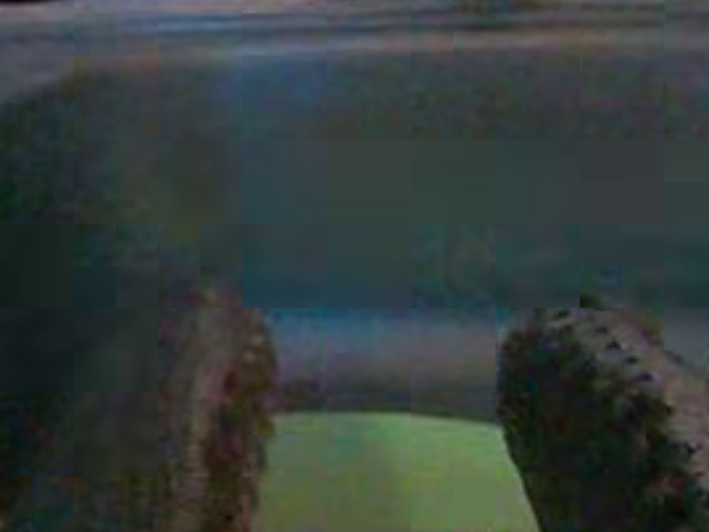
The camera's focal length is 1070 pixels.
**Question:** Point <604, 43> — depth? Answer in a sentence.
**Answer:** Relative to the camera, point <604, 43> sits at a depth of 0.499 m.

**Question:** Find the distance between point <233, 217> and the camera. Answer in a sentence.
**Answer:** Point <233, 217> has a depth from the camera of 0.516 m.

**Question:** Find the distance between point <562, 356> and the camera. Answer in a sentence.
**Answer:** The range from the camera to point <562, 356> is 0.092 m.

